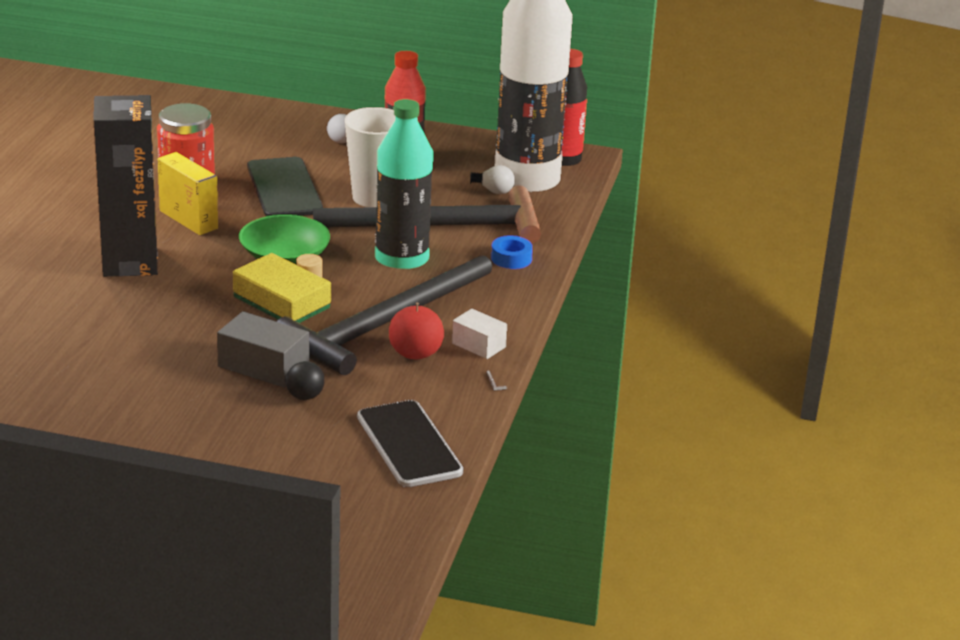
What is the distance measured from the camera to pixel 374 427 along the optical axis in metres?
2.134

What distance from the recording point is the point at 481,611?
336.9cm

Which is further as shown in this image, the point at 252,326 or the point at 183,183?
the point at 183,183

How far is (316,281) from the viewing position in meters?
2.343

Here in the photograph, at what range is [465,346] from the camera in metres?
2.294

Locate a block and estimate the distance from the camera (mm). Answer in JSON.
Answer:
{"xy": [261, 348], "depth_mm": 2196}

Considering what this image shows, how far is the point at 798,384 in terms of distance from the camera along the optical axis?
13.234ft

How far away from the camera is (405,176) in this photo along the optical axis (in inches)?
93.96

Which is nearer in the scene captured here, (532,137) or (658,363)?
(532,137)

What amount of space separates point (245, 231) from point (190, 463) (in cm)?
102.8

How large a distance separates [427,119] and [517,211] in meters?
0.454

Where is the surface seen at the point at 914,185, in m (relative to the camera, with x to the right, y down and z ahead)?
(1.053, -0.326, 4.837)

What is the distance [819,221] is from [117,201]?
260.5 cm

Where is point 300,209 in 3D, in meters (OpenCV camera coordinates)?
(-0.230, -0.141, 2.555)

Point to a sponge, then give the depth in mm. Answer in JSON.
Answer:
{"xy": [281, 288], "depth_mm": 2326}

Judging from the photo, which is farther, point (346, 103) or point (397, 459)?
point (346, 103)

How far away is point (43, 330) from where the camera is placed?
7.510 feet

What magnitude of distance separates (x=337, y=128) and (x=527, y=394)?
24.96 inches

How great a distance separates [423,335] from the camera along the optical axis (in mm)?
2237
